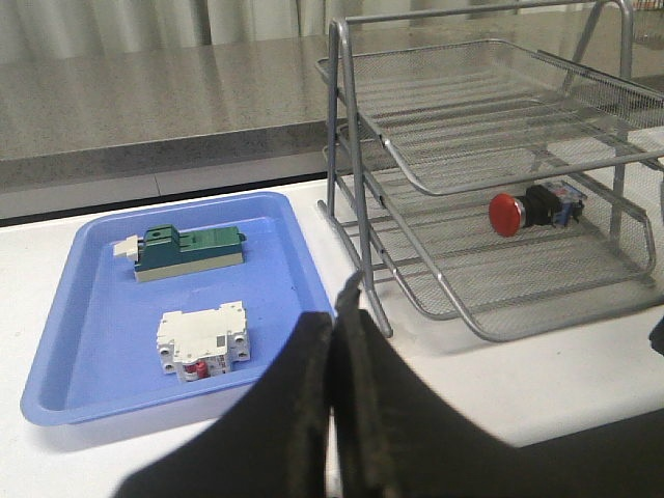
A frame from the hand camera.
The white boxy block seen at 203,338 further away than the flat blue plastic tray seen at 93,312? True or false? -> false
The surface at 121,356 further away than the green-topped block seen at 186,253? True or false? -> false
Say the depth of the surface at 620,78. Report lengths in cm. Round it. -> 50 cm
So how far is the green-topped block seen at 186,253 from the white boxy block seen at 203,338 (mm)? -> 157 mm
